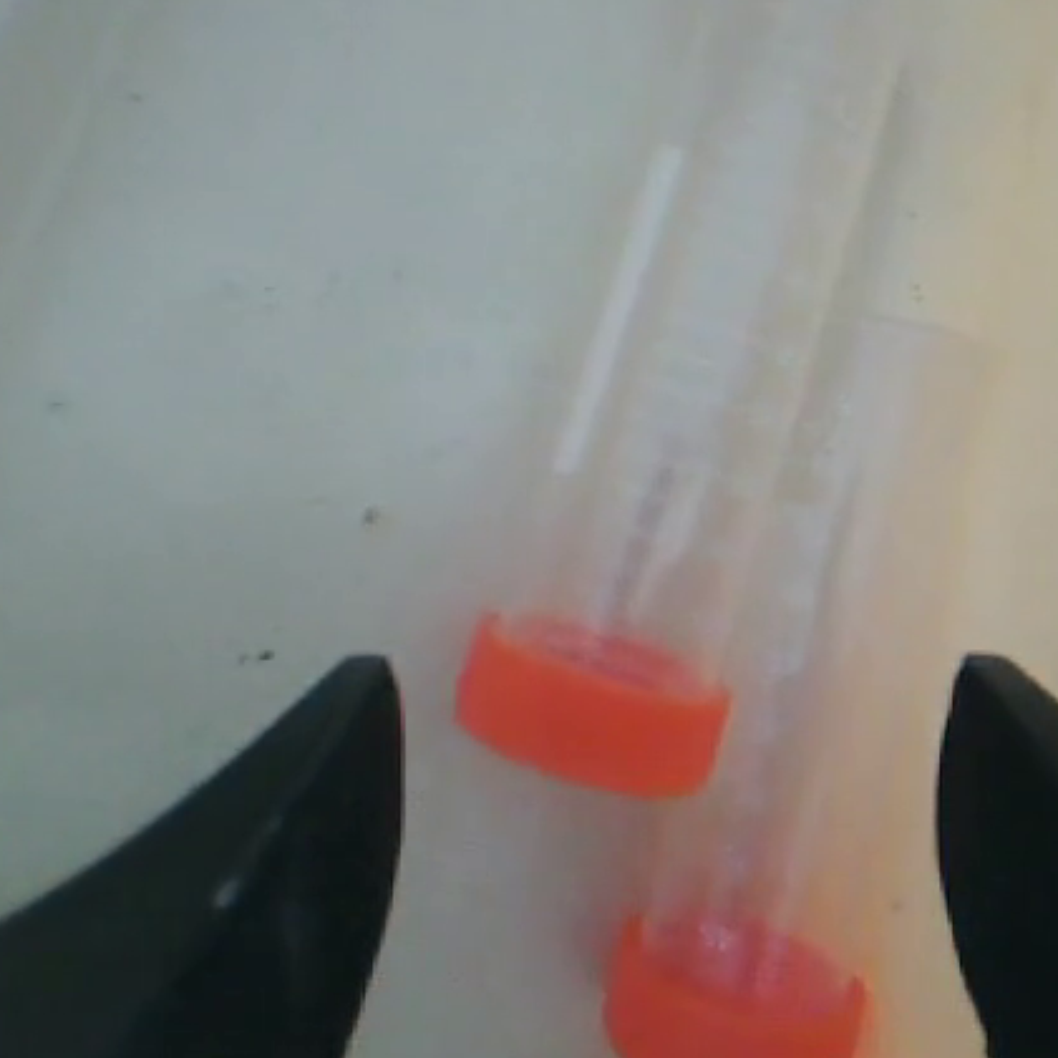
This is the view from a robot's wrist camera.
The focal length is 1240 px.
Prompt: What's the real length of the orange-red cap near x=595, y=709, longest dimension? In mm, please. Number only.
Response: 36

